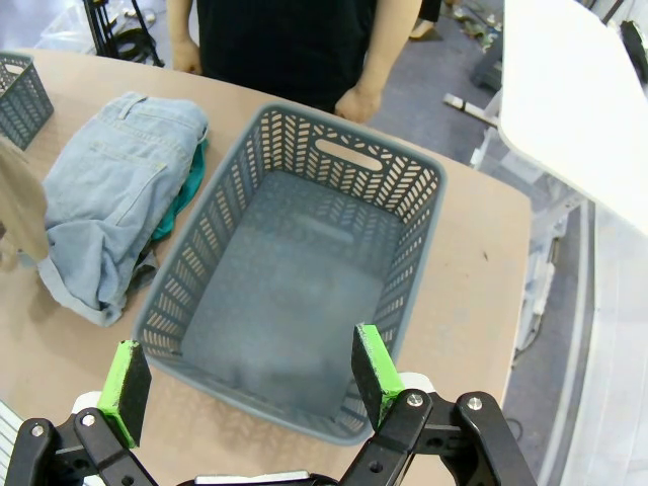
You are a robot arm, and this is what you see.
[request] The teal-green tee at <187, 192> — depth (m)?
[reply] 0.462 metres
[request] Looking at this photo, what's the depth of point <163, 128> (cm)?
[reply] 42.5 centimetres
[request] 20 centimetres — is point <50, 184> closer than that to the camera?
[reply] no
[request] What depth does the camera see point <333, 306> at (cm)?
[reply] 43.3 centimetres
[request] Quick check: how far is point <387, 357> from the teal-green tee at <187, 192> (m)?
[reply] 0.420 metres
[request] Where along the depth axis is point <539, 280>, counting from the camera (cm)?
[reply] 141.3 centimetres
